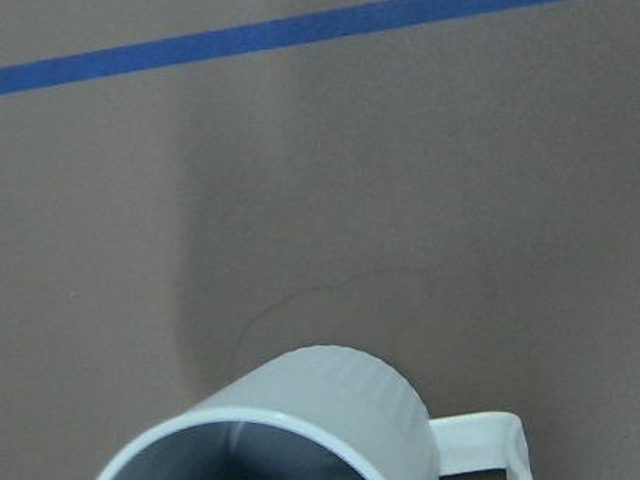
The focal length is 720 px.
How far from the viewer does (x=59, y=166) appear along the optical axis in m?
0.276

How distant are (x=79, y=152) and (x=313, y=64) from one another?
0.310ft

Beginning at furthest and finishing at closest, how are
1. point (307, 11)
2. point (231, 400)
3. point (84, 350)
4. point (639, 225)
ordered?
point (84, 350) > point (307, 11) > point (639, 225) > point (231, 400)

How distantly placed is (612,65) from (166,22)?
0.159 metres

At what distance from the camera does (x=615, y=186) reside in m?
0.234

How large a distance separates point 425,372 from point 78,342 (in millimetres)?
130

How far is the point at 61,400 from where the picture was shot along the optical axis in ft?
0.919

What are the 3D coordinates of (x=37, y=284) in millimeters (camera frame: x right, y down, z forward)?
(-106, 16, 280)

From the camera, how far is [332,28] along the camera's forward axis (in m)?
0.252

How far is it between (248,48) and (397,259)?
0.093m

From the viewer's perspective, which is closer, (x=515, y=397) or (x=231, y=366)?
(x=515, y=397)

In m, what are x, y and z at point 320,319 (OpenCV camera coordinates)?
(0.000, 0.028, 0.258)

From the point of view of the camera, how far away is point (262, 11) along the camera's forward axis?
0.257 metres

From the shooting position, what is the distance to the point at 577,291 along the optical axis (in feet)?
0.781

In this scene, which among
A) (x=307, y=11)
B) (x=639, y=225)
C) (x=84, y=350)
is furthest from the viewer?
(x=84, y=350)

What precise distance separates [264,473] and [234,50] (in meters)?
0.152

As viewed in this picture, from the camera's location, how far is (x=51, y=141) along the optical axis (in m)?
0.277

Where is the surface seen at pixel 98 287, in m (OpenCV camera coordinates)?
(-0.082, 0.017, 0.275)

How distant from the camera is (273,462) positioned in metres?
0.260

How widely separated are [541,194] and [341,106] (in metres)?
0.076

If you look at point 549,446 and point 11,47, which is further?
point 11,47

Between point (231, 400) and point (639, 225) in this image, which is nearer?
point (231, 400)

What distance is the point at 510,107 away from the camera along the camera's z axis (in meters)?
0.240
